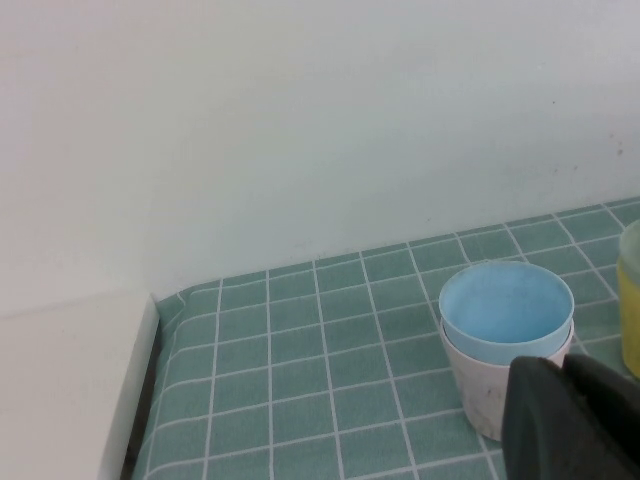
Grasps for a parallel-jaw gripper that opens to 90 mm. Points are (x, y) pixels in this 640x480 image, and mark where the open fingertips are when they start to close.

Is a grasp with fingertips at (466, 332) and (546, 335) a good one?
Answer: No

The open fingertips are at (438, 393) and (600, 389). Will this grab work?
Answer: No

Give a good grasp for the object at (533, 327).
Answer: [[434, 332], [581, 335]]

